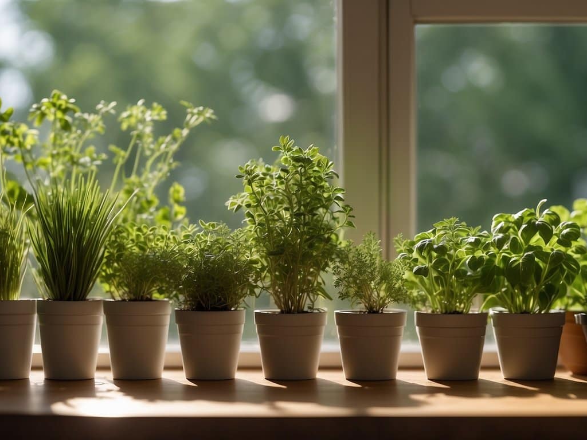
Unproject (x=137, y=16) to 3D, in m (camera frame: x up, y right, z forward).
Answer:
(0.51, -0.39, 1.60)

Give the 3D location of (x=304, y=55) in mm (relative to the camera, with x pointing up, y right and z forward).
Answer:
(410, 27, 1574)

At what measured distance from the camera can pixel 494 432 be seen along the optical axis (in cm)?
87

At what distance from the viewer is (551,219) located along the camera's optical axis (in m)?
1.23

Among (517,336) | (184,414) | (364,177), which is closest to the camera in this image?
(184,414)

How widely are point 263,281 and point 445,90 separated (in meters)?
0.70

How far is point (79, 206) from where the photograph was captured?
125 cm

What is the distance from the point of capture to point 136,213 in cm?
144

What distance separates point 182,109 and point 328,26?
0.41 metres

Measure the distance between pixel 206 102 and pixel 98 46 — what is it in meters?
0.32

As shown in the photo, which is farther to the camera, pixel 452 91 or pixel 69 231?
pixel 452 91

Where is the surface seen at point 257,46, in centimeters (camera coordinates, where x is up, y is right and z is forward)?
(44, -9, 159)

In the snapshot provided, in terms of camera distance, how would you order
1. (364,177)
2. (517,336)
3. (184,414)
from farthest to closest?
(364,177), (517,336), (184,414)

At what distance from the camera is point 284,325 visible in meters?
1.20

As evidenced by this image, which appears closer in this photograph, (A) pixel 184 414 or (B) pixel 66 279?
(A) pixel 184 414

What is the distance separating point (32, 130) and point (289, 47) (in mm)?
641

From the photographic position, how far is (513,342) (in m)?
1.21

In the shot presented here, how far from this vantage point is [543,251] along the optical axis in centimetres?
119

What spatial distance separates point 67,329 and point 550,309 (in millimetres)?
956

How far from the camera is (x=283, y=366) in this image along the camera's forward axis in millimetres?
1212

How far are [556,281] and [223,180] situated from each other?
79 centimetres

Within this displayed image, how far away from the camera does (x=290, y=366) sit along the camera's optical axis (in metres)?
1.21
